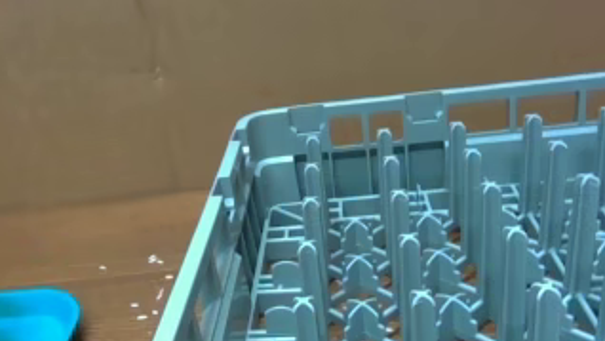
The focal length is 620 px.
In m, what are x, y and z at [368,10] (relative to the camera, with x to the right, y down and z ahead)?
(0.058, -0.144, 0.575)

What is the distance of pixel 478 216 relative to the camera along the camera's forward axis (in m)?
0.44

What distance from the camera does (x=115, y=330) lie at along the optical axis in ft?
1.40

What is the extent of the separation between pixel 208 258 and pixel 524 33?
40.0 centimetres

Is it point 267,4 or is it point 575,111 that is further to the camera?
point 267,4

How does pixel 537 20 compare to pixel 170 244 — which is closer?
pixel 170 244

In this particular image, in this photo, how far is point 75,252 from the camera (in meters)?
0.54

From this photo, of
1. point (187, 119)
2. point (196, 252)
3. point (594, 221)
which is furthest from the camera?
point (187, 119)

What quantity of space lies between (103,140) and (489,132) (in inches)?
14.53

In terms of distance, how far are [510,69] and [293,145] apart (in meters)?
0.23

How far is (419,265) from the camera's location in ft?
1.10

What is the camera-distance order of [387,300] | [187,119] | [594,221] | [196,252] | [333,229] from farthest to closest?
[187,119], [333,229], [387,300], [594,221], [196,252]

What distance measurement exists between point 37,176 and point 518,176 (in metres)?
0.47

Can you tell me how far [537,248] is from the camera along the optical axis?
17.95 inches

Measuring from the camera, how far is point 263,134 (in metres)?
0.51

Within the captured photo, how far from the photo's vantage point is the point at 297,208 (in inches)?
20.70

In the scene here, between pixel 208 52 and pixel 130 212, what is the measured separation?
176mm

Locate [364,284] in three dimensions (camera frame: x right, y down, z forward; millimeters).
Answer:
(42, 80, 432)

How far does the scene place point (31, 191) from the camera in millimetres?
644

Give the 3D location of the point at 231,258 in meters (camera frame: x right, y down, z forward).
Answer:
(-0.045, 0.055, 0.380)

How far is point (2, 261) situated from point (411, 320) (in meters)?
0.42

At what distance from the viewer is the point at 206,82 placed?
0.60 m

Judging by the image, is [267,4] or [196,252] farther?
[267,4]
